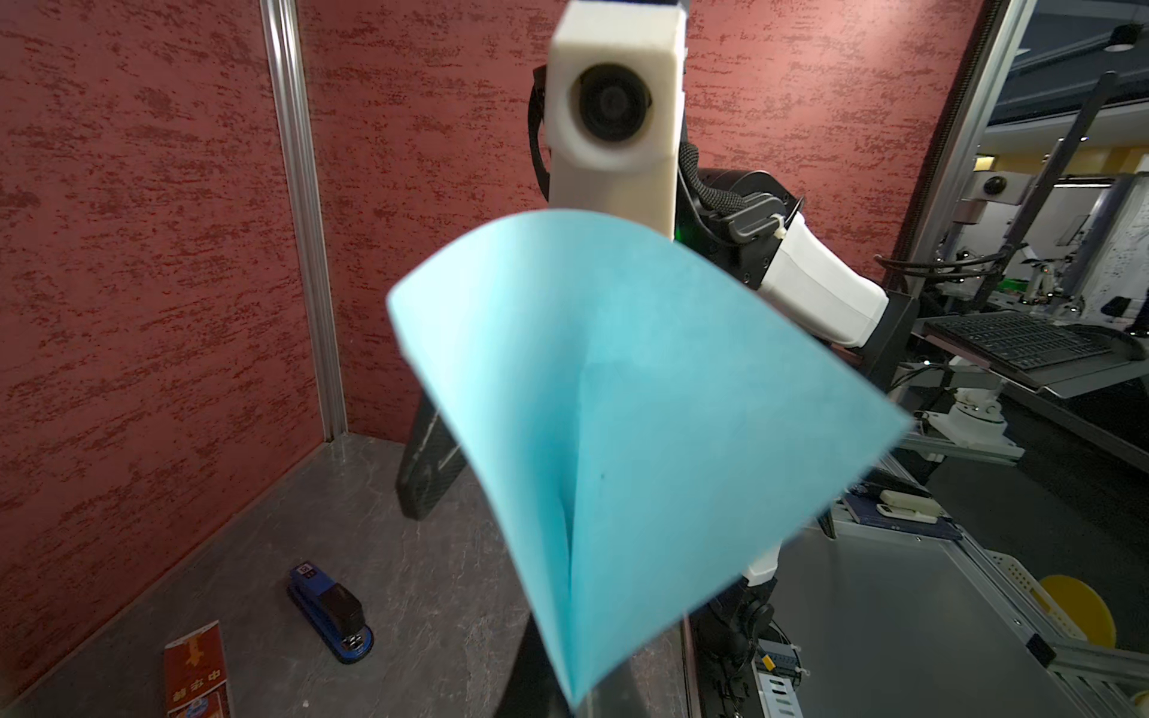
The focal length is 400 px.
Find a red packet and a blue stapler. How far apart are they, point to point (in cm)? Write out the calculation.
Red packet: at (195, 674), depth ~ 44.7 cm
Blue stapler: at (330, 612), depth ~ 48.9 cm
Difference in the image plane ~ 13.1 cm
Depth difference = 48.9 - 44.7 = 4.2 cm
Straight-line distance = sqrt(difference in the image plane**2 + depth difference**2) = sqrt(13.1**2 + 4.2**2) = 13.8 cm
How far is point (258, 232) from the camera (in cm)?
66.1
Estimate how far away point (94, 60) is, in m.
0.43
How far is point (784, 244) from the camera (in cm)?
27.7
